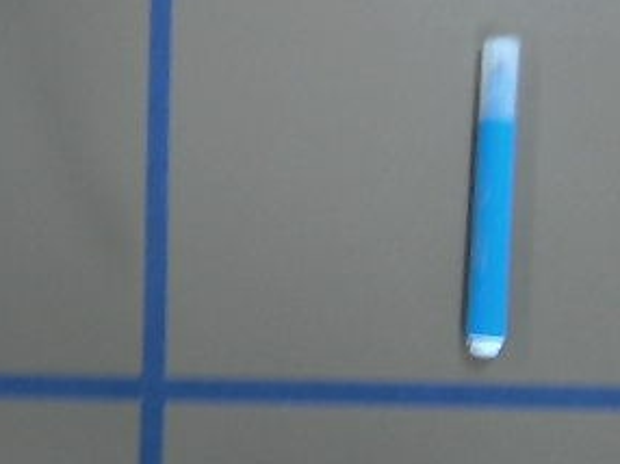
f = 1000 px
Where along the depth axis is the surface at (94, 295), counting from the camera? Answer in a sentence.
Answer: The surface at (94, 295) sits about 432 mm away.
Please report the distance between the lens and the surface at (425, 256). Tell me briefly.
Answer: Around 448 mm.
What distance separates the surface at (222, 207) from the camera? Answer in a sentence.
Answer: The surface at (222, 207) sits about 442 mm away.
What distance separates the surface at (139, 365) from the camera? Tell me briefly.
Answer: 430 mm from the camera.
